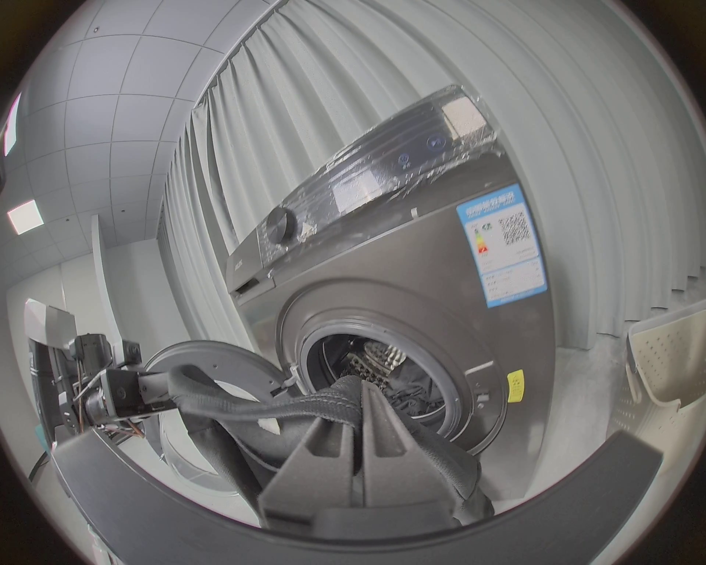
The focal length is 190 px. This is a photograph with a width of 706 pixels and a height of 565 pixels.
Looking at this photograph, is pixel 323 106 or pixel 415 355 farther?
pixel 323 106

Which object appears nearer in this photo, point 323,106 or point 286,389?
point 286,389

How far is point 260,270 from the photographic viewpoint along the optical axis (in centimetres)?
33.4

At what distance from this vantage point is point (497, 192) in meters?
0.144

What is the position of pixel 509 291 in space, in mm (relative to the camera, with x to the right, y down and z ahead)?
(160, 10, 163)

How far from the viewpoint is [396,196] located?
190mm

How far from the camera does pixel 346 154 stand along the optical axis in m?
0.209

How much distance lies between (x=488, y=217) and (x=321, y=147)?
88.6cm

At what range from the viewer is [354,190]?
0.209 meters

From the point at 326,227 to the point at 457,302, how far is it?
18.2 cm

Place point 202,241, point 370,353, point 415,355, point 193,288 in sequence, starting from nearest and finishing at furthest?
point 415,355 → point 370,353 → point 202,241 → point 193,288

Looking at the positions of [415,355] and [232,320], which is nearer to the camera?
[415,355]

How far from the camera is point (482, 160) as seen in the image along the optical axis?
0.140 m

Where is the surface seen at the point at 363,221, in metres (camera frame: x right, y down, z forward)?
(0.012, -0.071, 0.219)

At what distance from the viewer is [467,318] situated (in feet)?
0.640

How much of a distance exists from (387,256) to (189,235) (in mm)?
2046

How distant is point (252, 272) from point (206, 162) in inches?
62.05

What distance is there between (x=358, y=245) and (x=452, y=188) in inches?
4.84

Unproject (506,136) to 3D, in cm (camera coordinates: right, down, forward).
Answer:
(14.8, -14.1, 12.5)

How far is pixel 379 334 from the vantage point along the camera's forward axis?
0.861 ft

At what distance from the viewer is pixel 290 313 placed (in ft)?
1.189

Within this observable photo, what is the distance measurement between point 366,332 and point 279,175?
1069 mm

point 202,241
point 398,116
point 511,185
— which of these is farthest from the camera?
point 202,241
